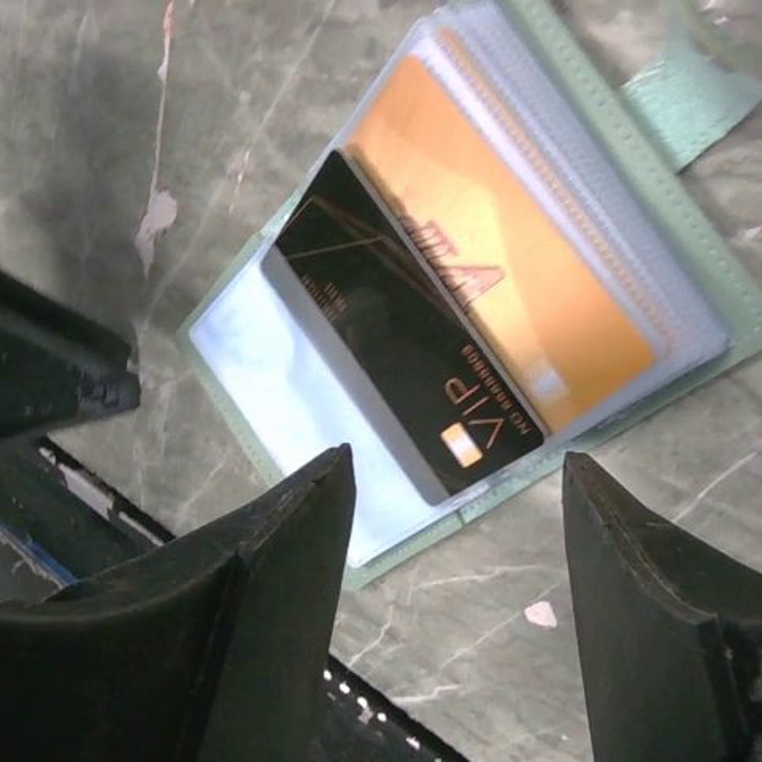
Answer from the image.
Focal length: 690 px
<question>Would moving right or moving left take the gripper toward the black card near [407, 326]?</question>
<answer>left</answer>
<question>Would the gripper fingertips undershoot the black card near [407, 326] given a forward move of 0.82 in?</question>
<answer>Yes</answer>
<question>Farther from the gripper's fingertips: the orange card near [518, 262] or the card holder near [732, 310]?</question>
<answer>card holder</answer>
